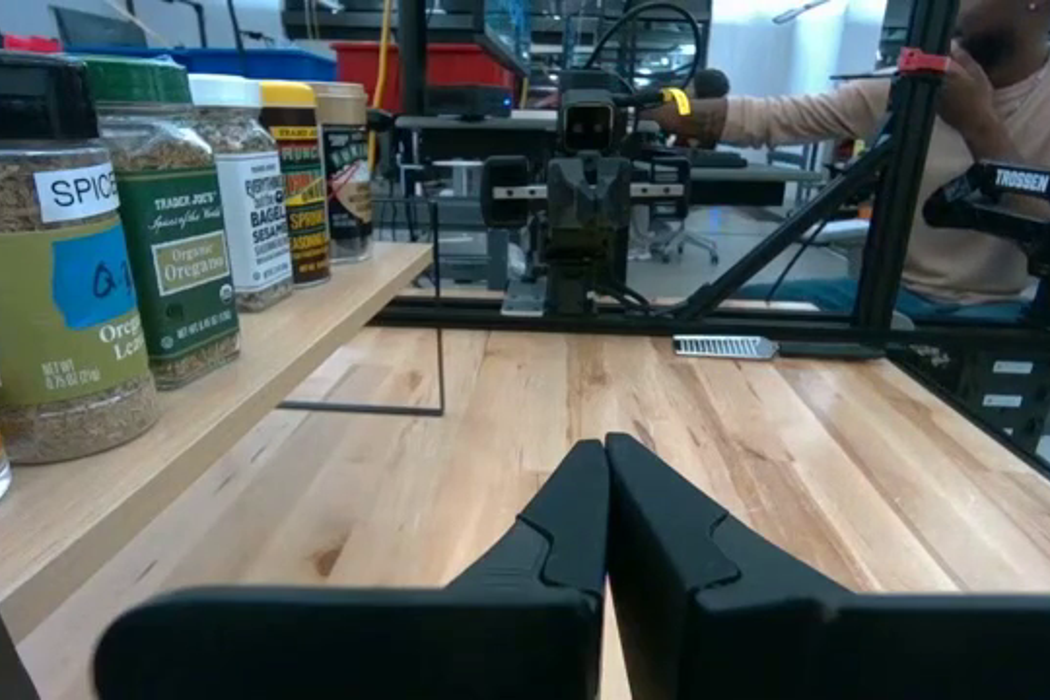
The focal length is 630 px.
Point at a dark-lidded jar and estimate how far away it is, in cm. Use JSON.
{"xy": [160, 148], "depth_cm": 20.5}
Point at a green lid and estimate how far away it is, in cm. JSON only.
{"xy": [125, 78], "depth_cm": 19.4}
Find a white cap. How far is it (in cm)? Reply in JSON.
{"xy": [220, 90], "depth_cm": 27.6}
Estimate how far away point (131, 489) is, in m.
0.168
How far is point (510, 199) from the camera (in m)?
0.584
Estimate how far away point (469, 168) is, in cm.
123.1
